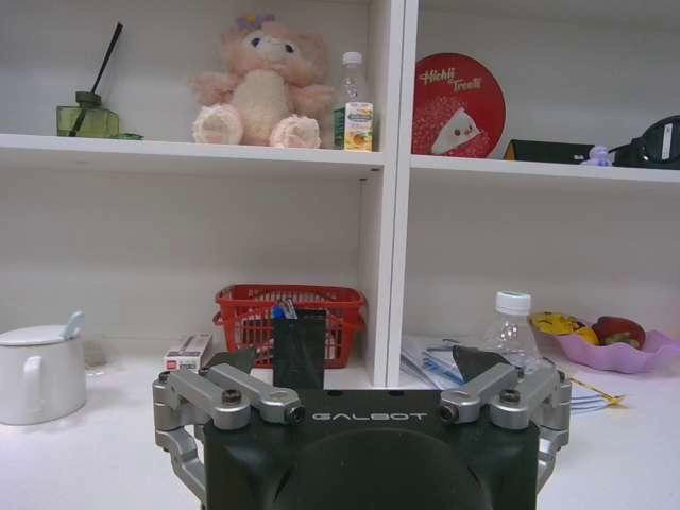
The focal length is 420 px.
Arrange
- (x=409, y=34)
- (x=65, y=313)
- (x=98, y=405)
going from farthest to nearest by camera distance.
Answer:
1. (x=65, y=313)
2. (x=409, y=34)
3. (x=98, y=405)

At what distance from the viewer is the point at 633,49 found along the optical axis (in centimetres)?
82.1

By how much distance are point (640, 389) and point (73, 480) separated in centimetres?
75.2

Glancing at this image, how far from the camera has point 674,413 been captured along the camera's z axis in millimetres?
550

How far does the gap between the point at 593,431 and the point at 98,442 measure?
0.56 m

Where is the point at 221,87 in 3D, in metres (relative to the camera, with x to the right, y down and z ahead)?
(-0.185, -0.281, 0.680)

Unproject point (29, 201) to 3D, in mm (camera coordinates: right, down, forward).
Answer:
(-571, -107, 770)

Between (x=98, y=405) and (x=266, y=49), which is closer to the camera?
(x=98, y=405)

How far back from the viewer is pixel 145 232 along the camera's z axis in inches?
31.01

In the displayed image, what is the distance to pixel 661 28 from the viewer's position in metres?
0.81

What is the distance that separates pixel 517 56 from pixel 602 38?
178 mm

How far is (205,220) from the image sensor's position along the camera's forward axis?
793 millimetres

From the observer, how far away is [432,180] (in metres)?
0.70

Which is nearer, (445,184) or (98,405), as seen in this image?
(98,405)

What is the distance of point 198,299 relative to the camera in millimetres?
804

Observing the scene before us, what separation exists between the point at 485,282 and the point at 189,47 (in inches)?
28.77

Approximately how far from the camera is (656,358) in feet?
2.08

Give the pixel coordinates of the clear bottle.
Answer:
(511, 330)
